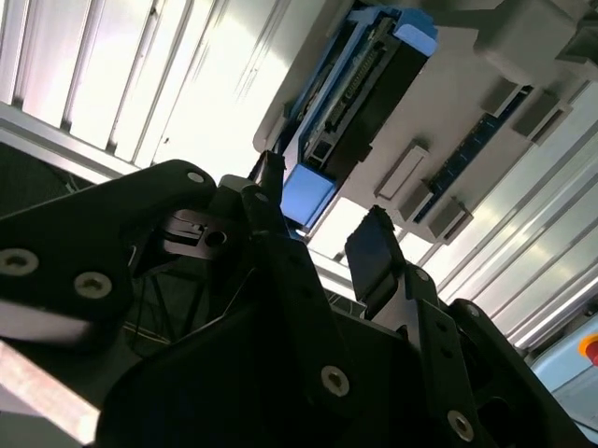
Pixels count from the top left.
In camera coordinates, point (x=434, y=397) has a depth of 7.0 cm.
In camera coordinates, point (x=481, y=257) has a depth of 38.7 cm.
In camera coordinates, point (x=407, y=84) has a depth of 15.2 cm.
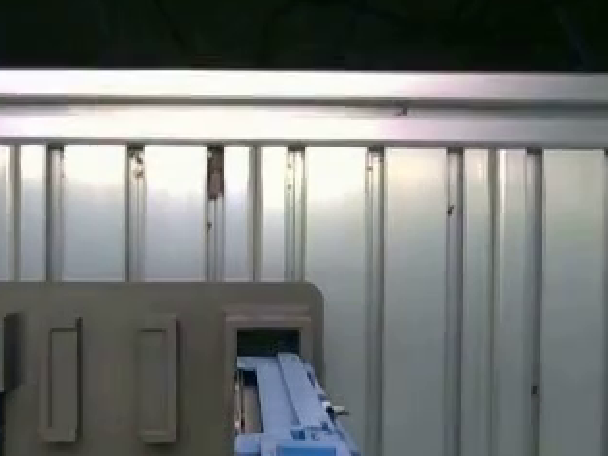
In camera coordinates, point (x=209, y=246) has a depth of 38.4 cm.
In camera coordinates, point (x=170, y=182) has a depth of 38.0 cm.
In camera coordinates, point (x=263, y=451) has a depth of 14.4 cm.
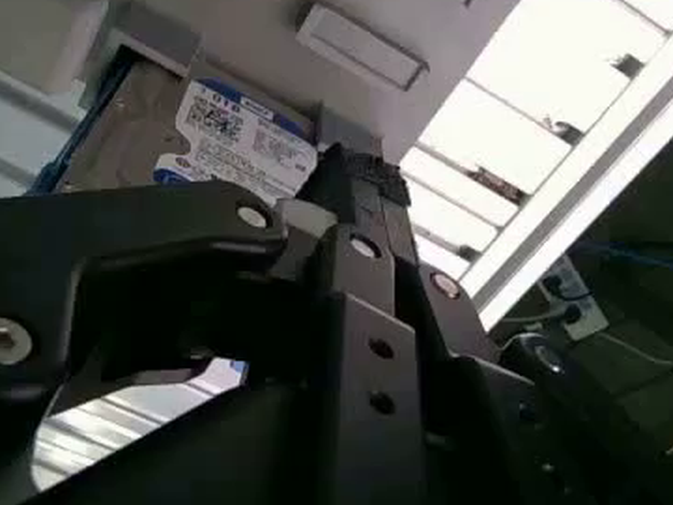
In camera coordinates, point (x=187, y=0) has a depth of 31.0 cm.
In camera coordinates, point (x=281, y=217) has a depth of 11.8 cm.
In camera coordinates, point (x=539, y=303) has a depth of 144.3 cm.
